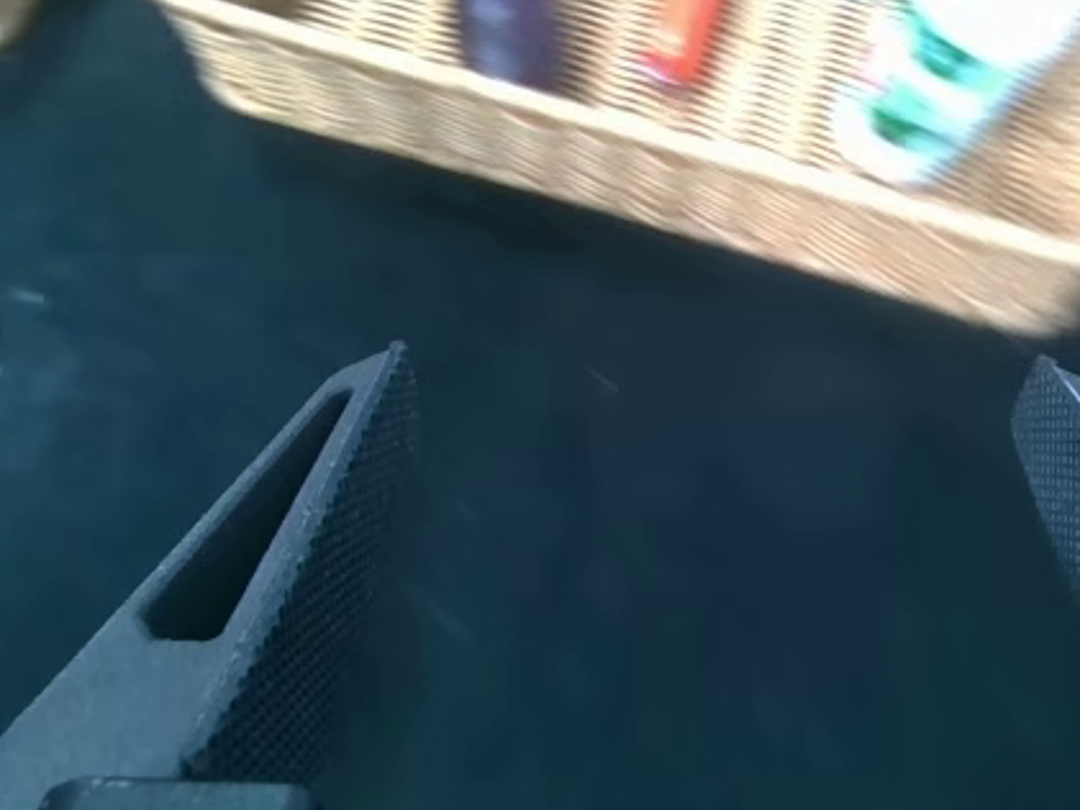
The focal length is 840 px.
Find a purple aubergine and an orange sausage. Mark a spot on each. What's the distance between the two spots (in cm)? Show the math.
Purple aubergine: at (509, 26), depth ~ 33.5 cm
Orange sausage: at (696, 16), depth ~ 36.3 cm
Gap in the image plane ~ 7.9 cm
Depth gap = 36.3 - 33.5 = 2.8 cm
Straight-line distance = sqrt(gap in the image plane**2 + depth gap**2) = sqrt(7.9**2 + 2.8**2) = 8.4 cm
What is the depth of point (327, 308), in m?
0.350
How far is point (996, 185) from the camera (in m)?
0.379
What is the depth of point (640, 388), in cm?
34.8
